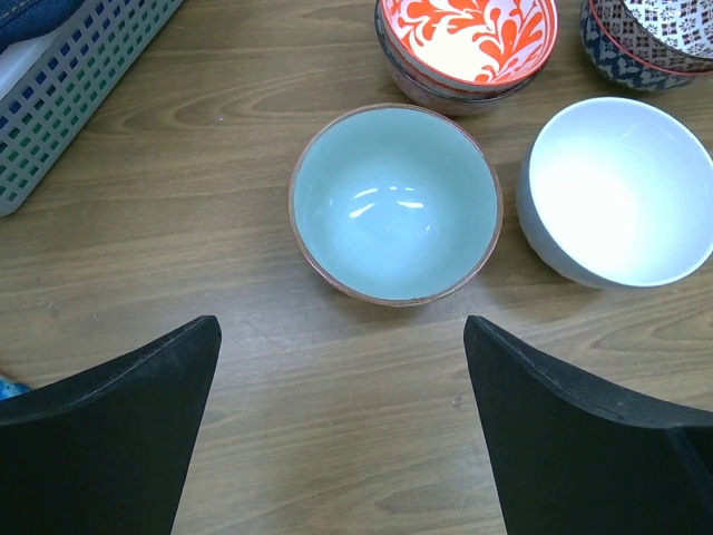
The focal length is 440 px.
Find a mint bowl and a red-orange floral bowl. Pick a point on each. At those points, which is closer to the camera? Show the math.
Mint bowl: pixel (396, 206), depth ≈ 28.1 cm
Red-orange floral bowl: pixel (468, 39), depth ≈ 31.2 cm
Compare the depths: 28.1 < 31.2
Closer to the camera: mint bowl
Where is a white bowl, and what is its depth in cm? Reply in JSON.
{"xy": [618, 190], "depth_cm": 28.7}
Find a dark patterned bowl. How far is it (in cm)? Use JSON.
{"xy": [646, 39], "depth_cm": 26.9}
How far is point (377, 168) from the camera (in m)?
0.277
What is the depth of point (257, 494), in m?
0.262
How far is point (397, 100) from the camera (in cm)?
32.7
